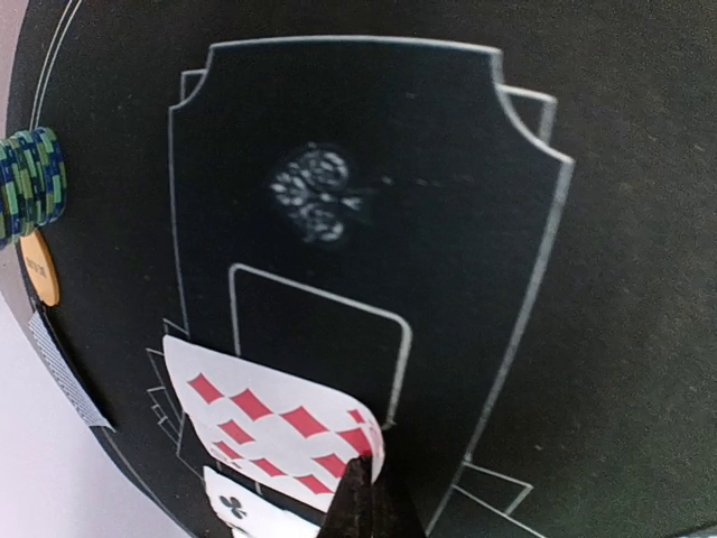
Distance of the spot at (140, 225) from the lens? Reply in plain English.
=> Maybe 4 inches.
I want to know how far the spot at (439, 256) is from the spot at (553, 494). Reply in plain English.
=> About 3 inches, straight-line.
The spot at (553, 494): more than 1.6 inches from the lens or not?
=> yep
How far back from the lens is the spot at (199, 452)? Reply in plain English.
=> Looks like 5 inches.
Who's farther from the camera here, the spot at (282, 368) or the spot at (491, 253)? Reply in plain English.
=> The farther one is the spot at (282, 368).
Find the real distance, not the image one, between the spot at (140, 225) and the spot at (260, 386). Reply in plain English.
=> About 2 inches, straight-line.
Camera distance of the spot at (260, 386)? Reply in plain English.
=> 4 inches or so.
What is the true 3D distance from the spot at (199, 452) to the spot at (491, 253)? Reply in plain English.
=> I'd say 6 inches.
